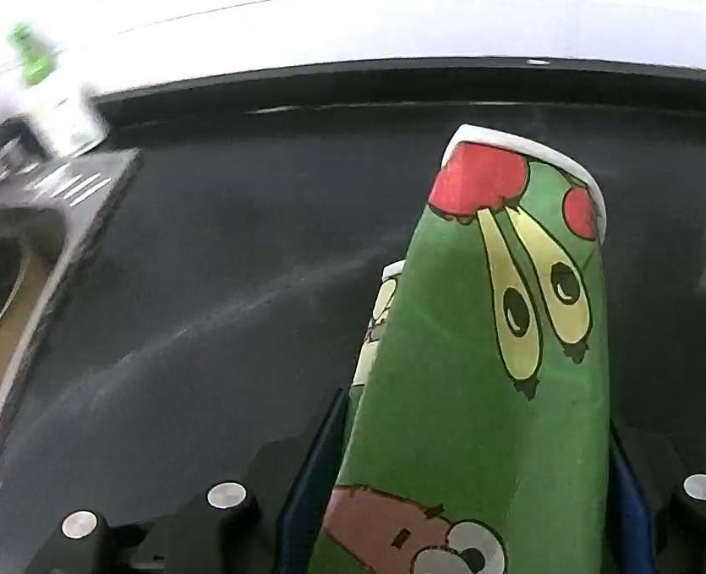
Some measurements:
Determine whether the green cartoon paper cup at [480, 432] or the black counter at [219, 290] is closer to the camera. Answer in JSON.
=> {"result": "green cartoon paper cup"}
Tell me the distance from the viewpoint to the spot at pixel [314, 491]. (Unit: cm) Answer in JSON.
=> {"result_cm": 8.8}
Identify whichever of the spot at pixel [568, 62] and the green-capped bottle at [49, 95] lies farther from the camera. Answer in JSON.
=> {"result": "green-capped bottle at [49, 95]"}
